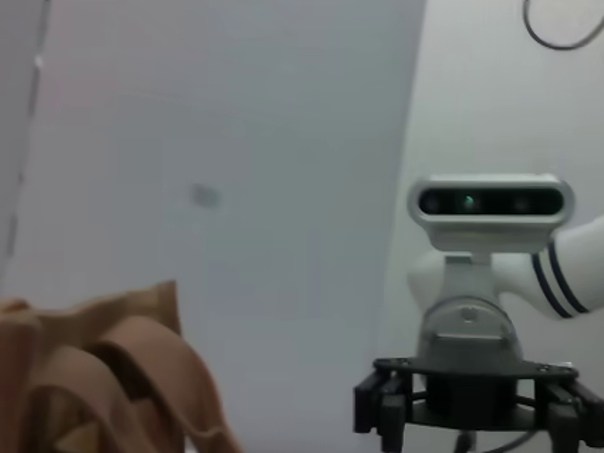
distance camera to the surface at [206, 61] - 0.900 m.
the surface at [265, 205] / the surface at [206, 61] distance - 0.162 m.
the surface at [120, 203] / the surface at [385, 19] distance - 0.337 m.
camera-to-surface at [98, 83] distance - 0.904 m.
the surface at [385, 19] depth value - 0.893 m.
